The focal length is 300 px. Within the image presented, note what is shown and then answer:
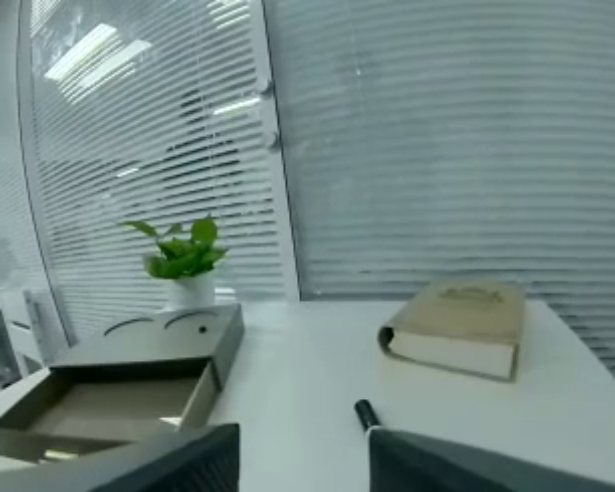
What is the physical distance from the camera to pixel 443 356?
1.027 ft

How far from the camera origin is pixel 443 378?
0.295 metres

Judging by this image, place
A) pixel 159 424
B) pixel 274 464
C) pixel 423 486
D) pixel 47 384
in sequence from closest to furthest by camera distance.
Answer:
pixel 423 486, pixel 274 464, pixel 159 424, pixel 47 384

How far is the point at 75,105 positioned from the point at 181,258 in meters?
0.734

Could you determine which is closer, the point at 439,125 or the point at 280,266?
the point at 439,125

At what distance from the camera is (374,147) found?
21.00 inches

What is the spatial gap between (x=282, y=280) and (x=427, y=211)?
322mm

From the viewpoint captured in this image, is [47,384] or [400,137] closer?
[47,384]

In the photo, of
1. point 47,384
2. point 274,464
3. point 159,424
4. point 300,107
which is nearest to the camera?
point 274,464

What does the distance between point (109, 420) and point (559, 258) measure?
28.01 inches

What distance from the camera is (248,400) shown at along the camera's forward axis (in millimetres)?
301

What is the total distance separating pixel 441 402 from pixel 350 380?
103 millimetres

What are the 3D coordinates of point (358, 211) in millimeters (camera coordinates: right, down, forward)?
(95, -65, 565)

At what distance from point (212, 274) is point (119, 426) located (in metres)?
0.336

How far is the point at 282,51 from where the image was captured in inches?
21.92

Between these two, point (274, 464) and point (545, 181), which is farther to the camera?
point (545, 181)

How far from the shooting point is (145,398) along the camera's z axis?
0.306 m

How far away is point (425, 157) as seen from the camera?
0.506m

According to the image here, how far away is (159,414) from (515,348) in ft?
1.281

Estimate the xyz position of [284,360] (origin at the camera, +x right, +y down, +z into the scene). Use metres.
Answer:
(-0.031, 0.152, 0.383)

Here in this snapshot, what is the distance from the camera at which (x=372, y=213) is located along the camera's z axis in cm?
55.7

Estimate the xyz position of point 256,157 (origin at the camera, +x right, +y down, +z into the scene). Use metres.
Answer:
(-0.104, -0.182, 0.615)

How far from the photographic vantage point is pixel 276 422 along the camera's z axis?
0.854ft
